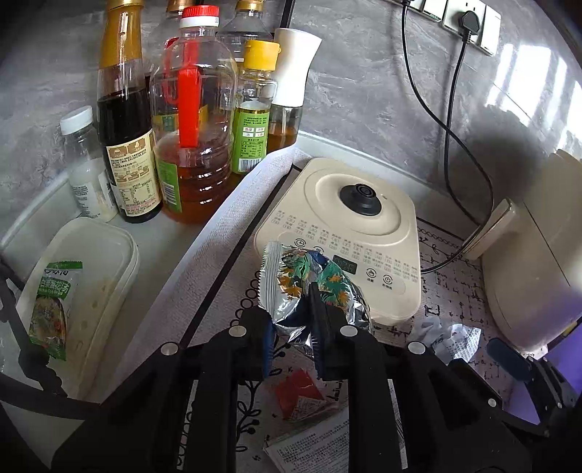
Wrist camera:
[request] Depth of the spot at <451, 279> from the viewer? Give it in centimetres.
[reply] It's roughly 24.8cm from the lens.
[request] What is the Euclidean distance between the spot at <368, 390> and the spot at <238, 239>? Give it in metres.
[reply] My estimate is 0.196m.
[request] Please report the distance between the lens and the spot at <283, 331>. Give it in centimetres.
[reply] Around 10.2cm.
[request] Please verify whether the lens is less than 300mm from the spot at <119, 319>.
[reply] Yes
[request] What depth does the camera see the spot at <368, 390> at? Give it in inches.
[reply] 1.9in, roughly.
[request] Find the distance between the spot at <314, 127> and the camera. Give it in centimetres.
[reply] It's 32.1cm away.
